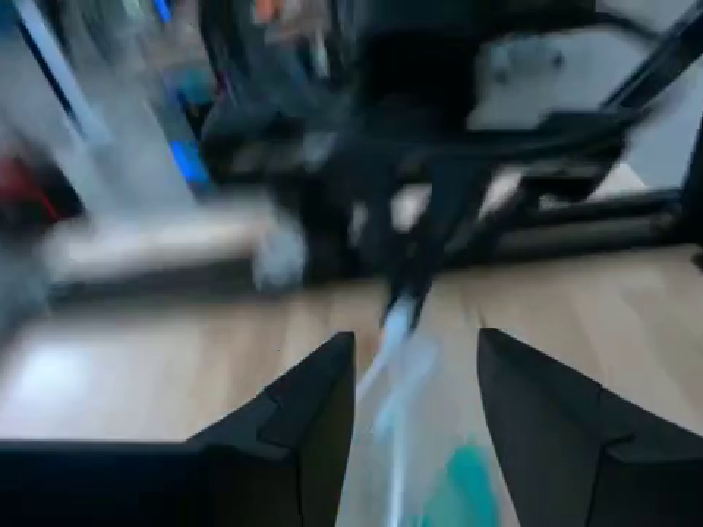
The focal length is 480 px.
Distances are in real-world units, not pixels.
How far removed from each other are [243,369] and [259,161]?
0.262 m

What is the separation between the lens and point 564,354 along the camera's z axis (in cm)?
37.5

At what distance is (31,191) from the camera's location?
2.235m

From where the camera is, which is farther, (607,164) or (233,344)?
(233,344)

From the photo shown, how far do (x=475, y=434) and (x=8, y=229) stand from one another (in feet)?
8.993

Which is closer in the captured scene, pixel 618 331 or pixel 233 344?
pixel 618 331

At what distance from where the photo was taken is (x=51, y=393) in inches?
18.14

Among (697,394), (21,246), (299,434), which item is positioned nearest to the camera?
(299,434)

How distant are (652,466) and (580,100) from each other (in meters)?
2.632

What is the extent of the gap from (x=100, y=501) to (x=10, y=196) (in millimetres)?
2751

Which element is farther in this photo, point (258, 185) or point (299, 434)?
point (258, 185)

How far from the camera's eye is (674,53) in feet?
1.110

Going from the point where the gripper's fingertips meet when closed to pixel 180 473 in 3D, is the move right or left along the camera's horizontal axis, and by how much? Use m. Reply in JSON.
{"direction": "left", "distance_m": 0.028}

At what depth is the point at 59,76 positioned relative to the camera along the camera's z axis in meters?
3.264

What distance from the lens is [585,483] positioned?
6.2 cm

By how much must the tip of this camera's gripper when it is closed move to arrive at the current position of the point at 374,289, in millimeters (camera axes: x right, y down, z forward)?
(8, 6, 373)

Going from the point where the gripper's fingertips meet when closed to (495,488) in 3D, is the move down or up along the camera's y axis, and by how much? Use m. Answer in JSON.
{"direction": "down", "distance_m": 0.130}

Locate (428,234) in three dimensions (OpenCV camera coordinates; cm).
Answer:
(3.2, -1.2, 19.7)

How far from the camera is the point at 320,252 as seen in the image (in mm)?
488

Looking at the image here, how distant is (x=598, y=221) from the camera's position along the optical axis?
46.5 centimetres

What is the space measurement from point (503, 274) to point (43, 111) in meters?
4.069

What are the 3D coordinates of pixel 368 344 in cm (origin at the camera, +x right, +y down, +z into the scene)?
(1.6, 7.3, 42.6)

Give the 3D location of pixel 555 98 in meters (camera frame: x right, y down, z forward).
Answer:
(1.047, -0.844, 2.371)

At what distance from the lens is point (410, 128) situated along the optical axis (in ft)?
0.649

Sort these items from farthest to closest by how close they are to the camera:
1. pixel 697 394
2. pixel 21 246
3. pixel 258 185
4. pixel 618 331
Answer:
pixel 21 246, pixel 618 331, pixel 697 394, pixel 258 185

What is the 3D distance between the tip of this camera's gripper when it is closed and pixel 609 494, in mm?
55

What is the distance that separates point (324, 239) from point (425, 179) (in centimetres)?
27.4
